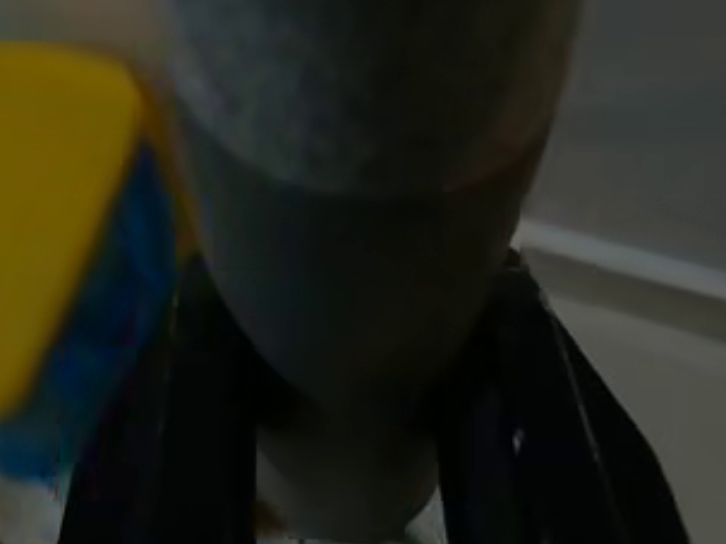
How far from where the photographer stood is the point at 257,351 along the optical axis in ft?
0.250

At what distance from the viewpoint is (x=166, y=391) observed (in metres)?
0.069

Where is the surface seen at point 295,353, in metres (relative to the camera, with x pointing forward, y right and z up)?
(0.075, -0.005, -0.006)

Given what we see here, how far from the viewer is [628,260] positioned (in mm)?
555

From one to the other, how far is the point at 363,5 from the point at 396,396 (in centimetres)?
3.5

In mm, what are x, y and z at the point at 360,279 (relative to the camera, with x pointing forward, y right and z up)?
(67, 0, 0)

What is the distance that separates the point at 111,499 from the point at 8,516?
807 millimetres

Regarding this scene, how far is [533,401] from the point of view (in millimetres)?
73

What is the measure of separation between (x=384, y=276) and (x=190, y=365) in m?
0.016

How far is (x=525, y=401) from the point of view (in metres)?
0.072

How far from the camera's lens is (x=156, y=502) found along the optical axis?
0.066 metres

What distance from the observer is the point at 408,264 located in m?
0.066

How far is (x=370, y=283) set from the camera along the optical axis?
6.7 centimetres

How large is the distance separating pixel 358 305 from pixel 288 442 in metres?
0.022

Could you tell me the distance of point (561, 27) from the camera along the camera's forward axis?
0.202 feet

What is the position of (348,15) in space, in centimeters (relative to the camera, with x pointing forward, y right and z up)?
(5.7, -0.1, 1.5)
